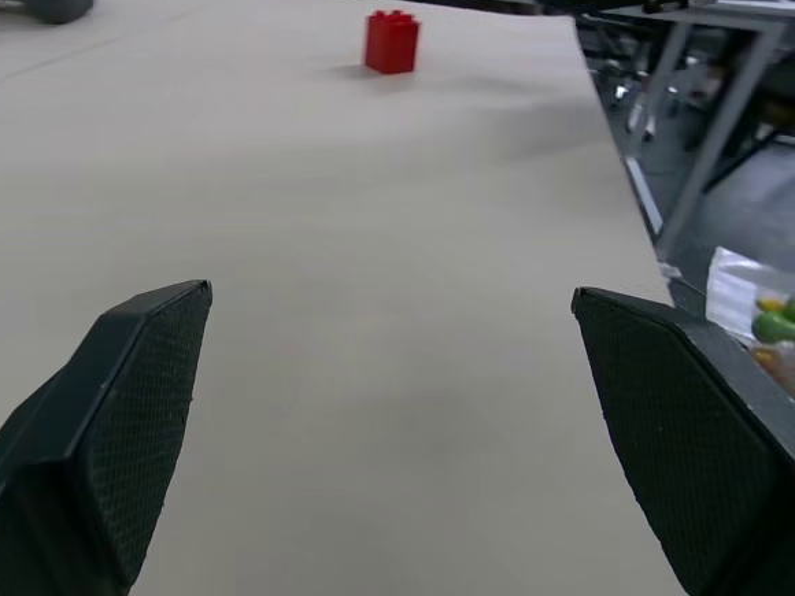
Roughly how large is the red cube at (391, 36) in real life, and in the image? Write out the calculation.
Physical size ≈ 4.7 cm
Endpoints: (387, 74), (394, 10)
Size in the image = sqrt((394 - 387)^2 + (74 - 10)^2) = 64 px
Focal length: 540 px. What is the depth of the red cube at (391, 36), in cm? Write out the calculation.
Depth = focal length * physical size / size in the image = 540 * 4.7 / 64 = 39.7 cm
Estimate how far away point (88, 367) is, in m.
0.065
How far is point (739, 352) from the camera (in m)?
0.069
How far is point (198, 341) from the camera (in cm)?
9.7
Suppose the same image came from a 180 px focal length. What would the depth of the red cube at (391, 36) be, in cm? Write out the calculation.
Depth = focal length * physical size / size in the image = 180 * 4.7 / 64 = 13.2 cm
